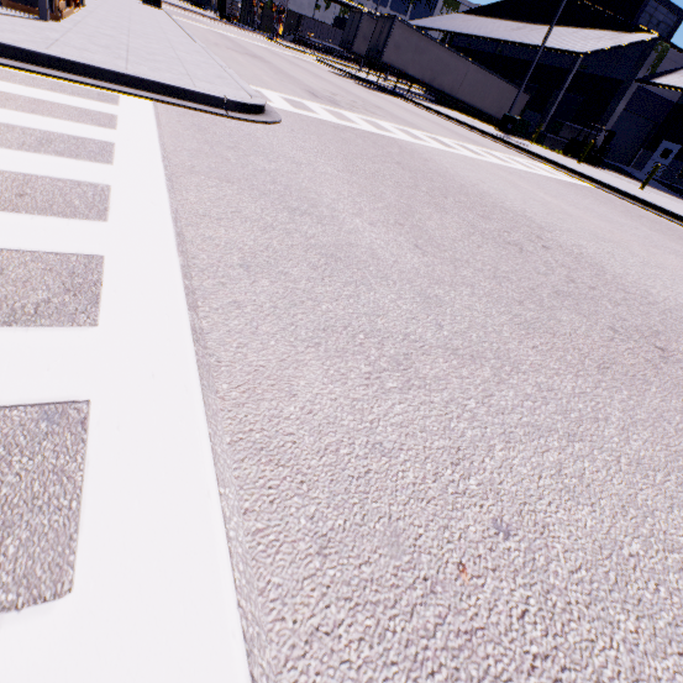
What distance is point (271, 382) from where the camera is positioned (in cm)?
232

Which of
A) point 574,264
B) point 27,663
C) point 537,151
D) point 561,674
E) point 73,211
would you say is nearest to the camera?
point 27,663

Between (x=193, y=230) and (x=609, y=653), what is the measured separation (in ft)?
12.4

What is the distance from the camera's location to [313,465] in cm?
197

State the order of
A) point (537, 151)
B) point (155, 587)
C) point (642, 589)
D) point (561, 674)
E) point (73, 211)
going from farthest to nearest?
point (537, 151)
point (73, 211)
point (642, 589)
point (561, 674)
point (155, 587)

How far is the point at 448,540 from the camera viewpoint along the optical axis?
189cm

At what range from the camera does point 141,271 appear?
278 cm

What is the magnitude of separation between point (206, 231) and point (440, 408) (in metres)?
2.55

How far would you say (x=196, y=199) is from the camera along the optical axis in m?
4.05

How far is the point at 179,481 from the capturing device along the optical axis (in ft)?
5.57

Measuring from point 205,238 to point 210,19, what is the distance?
234 feet

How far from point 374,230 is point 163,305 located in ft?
9.98

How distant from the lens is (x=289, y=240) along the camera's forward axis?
393cm

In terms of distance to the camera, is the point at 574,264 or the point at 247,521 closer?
the point at 247,521

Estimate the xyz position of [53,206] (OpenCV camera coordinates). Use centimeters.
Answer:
(-236, -111, 310)

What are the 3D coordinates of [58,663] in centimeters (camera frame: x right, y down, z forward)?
(-83, 95, 117)

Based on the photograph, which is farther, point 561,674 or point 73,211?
point 73,211

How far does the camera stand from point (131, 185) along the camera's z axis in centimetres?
384

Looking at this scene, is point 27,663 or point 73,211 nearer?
point 27,663

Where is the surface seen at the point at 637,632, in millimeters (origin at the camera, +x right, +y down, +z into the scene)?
(1286, 1264, 1829)

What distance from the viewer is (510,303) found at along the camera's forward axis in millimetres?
4322

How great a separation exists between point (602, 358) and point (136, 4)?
38.0 m

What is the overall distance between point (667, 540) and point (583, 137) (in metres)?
32.3
